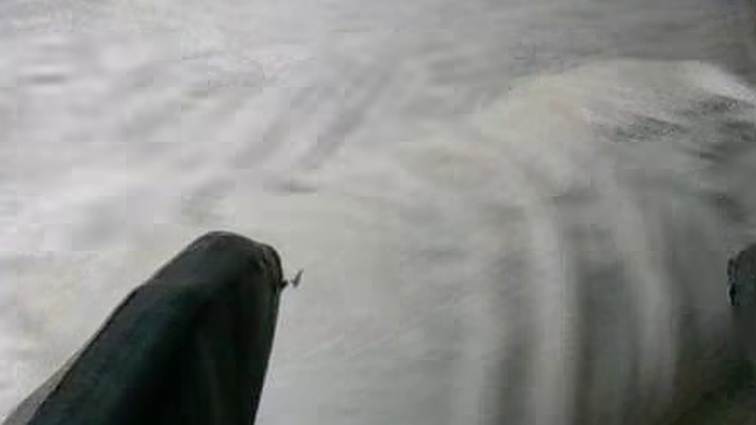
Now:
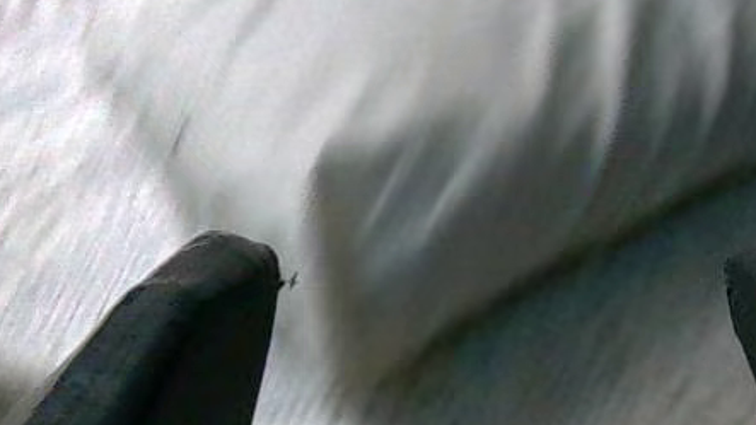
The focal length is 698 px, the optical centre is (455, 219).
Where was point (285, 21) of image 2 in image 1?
hidden
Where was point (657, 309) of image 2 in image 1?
out of view
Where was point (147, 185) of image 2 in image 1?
out of view
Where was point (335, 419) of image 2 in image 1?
out of view
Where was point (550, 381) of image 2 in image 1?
out of view
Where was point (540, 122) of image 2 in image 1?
out of view
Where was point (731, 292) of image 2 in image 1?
on the gripper
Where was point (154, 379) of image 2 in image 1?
on the gripper
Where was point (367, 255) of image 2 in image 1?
out of view
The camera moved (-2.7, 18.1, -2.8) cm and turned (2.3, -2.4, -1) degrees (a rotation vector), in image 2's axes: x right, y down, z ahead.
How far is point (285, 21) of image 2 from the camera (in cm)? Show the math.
In image 1: hidden, so can't triangulate
Depth by eye ≈ 38.2 cm
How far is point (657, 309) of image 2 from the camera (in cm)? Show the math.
In image 1: out of view, so can't triangulate
Depth by eye ≈ 41.1 cm
